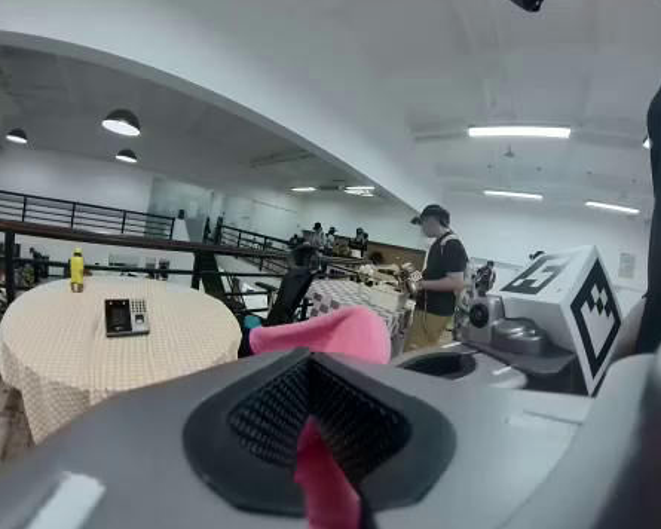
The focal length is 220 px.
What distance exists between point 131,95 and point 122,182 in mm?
3175

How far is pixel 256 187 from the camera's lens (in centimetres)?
822.2

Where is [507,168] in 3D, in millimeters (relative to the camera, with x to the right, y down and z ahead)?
(4533, -2285, 4610)

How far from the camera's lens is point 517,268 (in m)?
5.51

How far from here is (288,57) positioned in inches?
71.82

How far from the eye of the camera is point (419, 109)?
3.50 metres

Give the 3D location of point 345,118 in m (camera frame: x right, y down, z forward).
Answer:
(0.238, -2.008, 2.707)

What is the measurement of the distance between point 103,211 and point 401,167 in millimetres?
8705

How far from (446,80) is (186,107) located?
5.62 meters

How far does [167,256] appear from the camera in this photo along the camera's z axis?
7.12 m

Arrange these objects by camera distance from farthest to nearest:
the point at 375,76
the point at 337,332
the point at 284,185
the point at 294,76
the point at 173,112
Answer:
the point at 284,185
the point at 173,112
the point at 375,76
the point at 294,76
the point at 337,332

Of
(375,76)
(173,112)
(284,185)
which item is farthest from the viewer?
(284,185)

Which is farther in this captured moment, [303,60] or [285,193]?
[285,193]

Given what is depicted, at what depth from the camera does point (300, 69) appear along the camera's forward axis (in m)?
1.98

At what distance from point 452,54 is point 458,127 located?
196.0 cm

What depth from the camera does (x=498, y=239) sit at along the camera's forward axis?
5812mm

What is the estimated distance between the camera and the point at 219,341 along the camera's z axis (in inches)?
33.51

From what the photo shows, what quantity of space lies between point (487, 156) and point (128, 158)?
9209 millimetres

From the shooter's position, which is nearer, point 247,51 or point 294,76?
point 247,51

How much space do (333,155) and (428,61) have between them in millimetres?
2038

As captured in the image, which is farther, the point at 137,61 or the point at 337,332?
the point at 137,61

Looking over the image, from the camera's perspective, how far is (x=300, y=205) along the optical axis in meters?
9.84

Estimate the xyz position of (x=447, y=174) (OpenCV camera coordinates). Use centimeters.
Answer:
(342.2, -250.5, 579.0)
